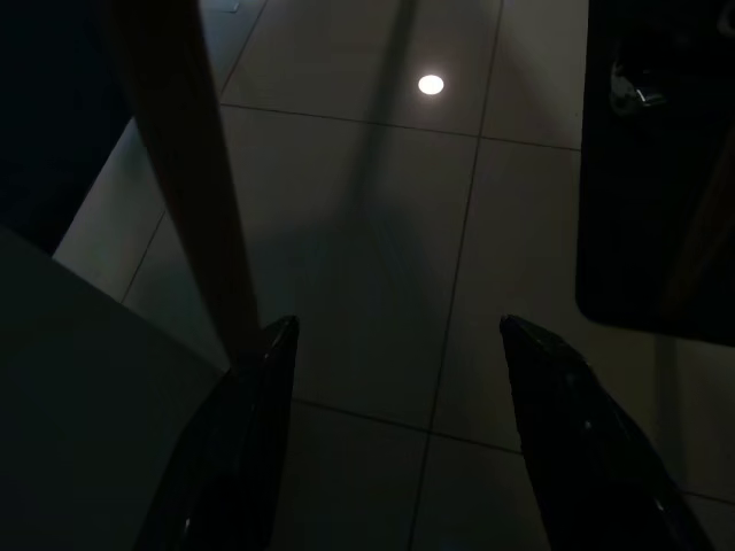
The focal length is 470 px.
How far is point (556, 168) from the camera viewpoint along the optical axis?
92.2 cm

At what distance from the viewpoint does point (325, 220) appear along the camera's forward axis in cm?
90.7

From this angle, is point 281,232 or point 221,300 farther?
point 281,232

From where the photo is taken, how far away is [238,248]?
1.294 feet

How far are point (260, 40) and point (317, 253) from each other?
0.59 metres

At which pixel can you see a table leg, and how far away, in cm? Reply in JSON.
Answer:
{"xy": [190, 171], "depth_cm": 31.3}

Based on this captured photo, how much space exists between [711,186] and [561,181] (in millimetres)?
395

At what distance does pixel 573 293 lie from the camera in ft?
2.70

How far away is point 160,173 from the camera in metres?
0.31

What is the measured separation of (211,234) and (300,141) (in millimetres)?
669

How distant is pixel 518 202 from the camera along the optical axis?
2.948ft

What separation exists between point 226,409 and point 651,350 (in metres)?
0.86

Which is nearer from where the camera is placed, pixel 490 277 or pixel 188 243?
pixel 188 243

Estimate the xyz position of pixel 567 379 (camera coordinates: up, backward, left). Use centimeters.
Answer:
(-1.8, -8.1, -3.4)

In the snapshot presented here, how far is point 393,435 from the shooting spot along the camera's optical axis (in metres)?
0.73

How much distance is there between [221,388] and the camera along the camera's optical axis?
3.17 inches

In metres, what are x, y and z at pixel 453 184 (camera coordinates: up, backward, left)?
(0.178, -0.924, -0.163)
